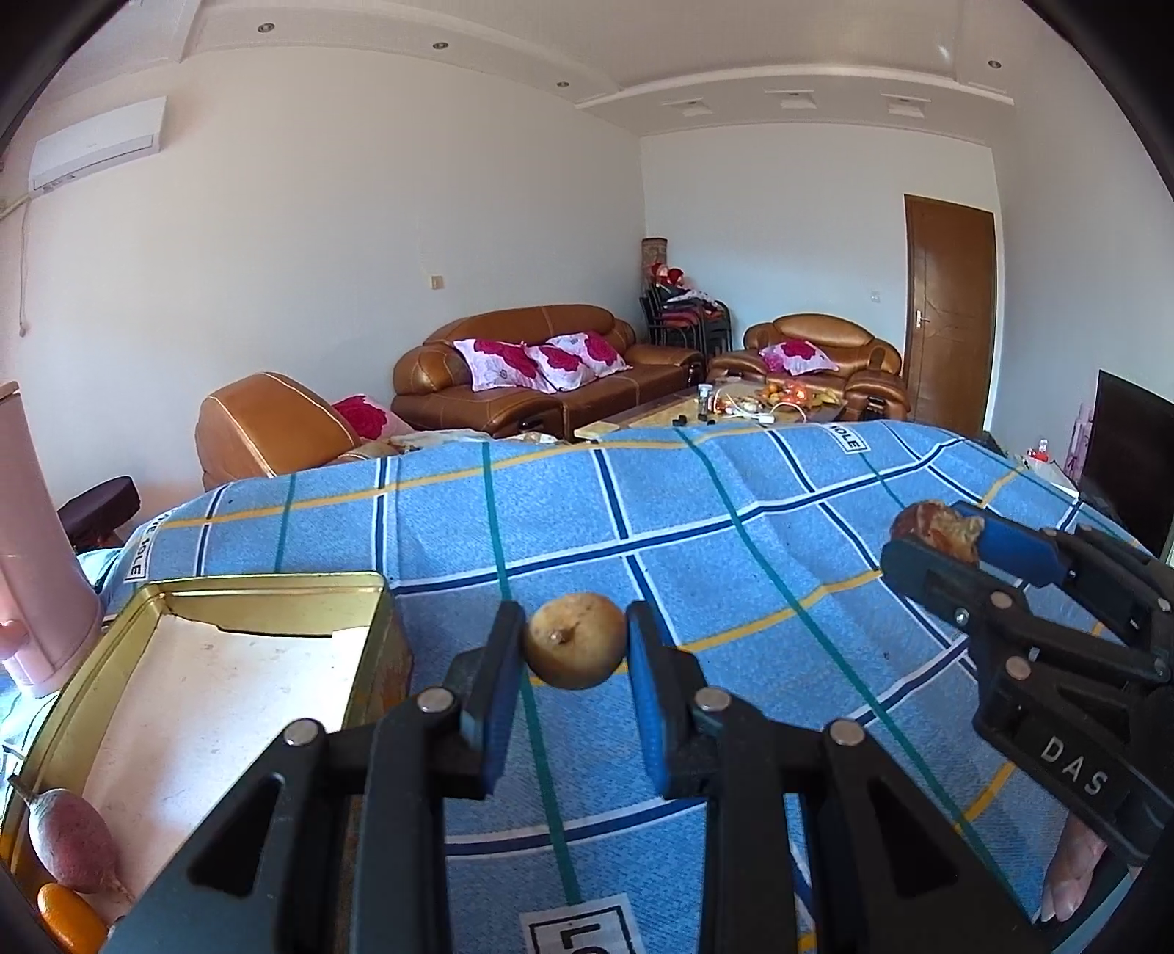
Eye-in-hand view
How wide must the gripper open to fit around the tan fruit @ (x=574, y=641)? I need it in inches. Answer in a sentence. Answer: Measured across, the tan fruit @ (x=574, y=641) comes to 1.0 in.
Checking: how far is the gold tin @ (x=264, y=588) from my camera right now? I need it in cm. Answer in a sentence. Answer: Seen from the camera, the gold tin @ (x=264, y=588) lies at a depth of 20.9 cm.
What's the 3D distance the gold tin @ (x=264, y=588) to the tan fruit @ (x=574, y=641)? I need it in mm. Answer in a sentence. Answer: A string stretched from the gold tin @ (x=264, y=588) to the tan fruit @ (x=574, y=641) would measure 207 mm.
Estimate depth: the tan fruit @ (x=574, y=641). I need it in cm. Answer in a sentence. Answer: In this image, the depth of the tan fruit @ (x=574, y=641) is roughly 10.3 cm.
